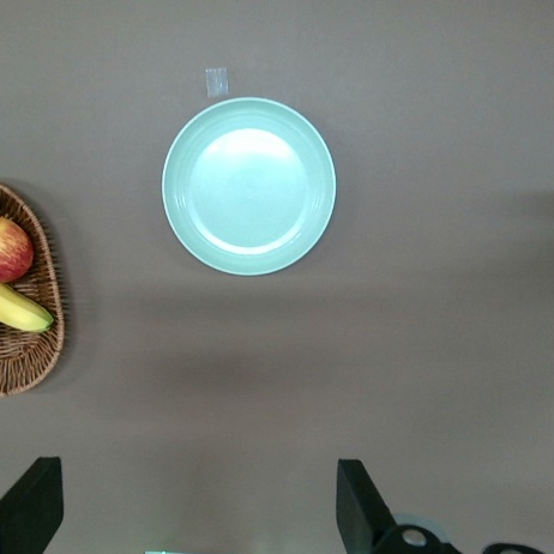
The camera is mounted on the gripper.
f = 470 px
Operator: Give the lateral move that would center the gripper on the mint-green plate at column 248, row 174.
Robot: Right by 3.1 cm.
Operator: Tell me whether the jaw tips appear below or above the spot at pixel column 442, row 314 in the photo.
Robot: Below.
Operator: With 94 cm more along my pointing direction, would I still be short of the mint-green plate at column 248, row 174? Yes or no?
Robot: No.
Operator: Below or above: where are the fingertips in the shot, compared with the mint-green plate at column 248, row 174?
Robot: Below.
